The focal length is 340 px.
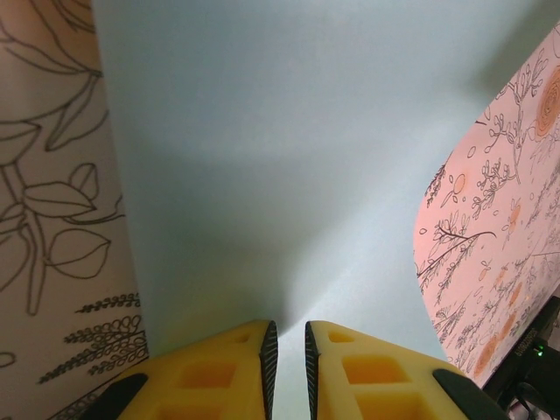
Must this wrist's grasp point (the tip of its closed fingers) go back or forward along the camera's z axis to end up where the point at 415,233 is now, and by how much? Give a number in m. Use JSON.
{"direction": "forward", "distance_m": 0.037}

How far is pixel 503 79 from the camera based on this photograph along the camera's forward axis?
0.14 meters

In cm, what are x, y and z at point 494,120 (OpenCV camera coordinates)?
(9.1, -3.9, 14.5)

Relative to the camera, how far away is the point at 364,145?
0.09 meters

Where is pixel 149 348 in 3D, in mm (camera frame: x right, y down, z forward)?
(-28, 29, 71)

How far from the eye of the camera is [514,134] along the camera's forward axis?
0.17 m

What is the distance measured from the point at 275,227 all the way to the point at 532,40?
144 millimetres

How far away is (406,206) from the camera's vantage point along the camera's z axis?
0.12 meters

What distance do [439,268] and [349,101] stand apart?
0.353ft

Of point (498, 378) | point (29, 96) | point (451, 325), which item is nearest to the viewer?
point (29, 96)

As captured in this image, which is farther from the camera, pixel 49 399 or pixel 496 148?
pixel 496 148

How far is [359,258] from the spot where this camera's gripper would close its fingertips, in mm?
33

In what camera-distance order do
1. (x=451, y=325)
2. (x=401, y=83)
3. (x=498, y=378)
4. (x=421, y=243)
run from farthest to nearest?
1. (x=498, y=378)
2. (x=451, y=325)
3. (x=421, y=243)
4. (x=401, y=83)

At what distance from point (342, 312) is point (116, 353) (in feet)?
0.23

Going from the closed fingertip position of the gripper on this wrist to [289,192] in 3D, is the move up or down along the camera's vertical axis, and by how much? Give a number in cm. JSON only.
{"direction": "up", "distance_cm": 3.8}

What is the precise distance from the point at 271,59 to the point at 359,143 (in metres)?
0.04

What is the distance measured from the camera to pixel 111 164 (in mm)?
55

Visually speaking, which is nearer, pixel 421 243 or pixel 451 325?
pixel 421 243

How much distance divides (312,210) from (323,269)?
0.02 metres

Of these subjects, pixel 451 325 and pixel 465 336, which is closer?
pixel 451 325

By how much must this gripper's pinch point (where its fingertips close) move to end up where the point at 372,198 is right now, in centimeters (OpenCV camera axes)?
(2.5, -3.8, 0.8)

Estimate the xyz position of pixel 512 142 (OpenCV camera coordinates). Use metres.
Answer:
(0.113, -0.034, 0.167)

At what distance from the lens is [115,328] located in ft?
0.21

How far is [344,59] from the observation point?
0.253 ft

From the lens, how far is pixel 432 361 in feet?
0.22

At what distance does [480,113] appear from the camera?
0.438ft

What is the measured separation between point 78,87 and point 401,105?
8.0cm
